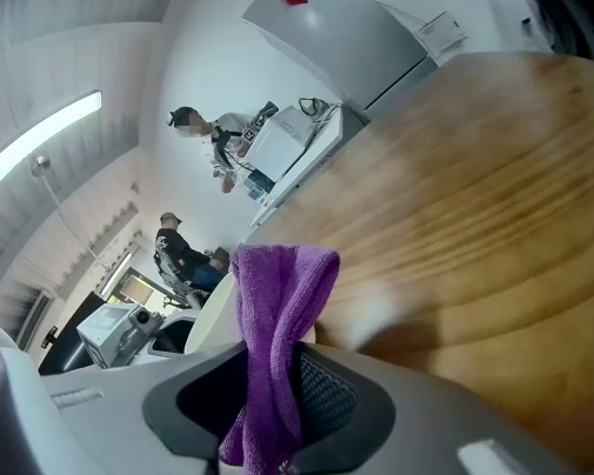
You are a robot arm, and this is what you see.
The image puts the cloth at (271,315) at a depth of 0.1 m.
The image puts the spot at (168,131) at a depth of 1.9 m.
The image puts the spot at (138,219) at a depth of 3.5 m.
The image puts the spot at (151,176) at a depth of 2.5 m.
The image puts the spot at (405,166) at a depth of 0.2 m.
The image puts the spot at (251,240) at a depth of 0.8 m.
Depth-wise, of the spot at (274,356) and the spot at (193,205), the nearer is the spot at (274,356).
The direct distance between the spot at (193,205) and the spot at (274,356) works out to 3.2 m.
